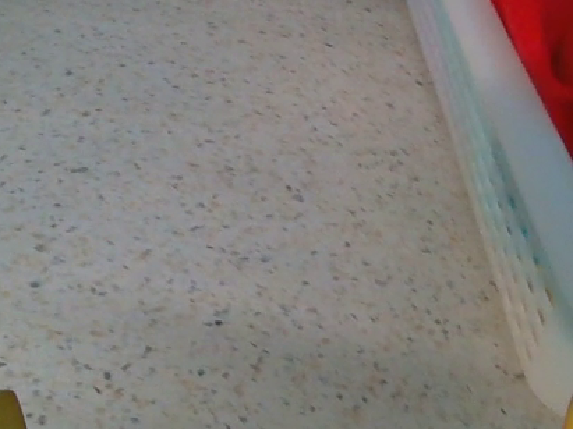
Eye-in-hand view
### What depth would a depth sensor at the camera report for pixel [36, 298]? Reply in plain English.
Around 0.209 m.

### Taking depth into account, what's the distance between pixel [384, 300] and pixel [167, 255]? Reply in plain English.
approx 0.089 m

### What's the spatial distance between pixel [80, 64] and pixel [36, 298]? Reply in plain English.
I'd say 0.146 m.

### Determine the additional camera distance of pixel [80, 64] over pixel [289, 408]. Reply in plain English.
Something like 0.112 m.

